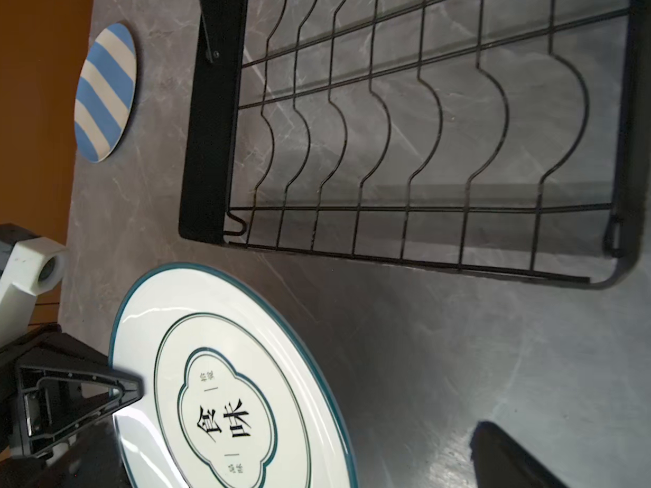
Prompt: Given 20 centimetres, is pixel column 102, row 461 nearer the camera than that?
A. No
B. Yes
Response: B

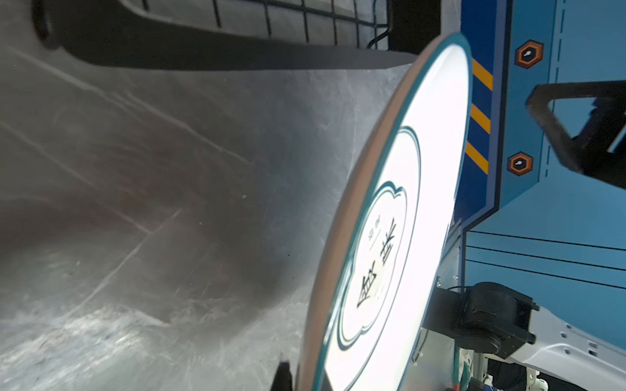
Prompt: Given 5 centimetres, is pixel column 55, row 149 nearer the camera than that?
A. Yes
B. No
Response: B

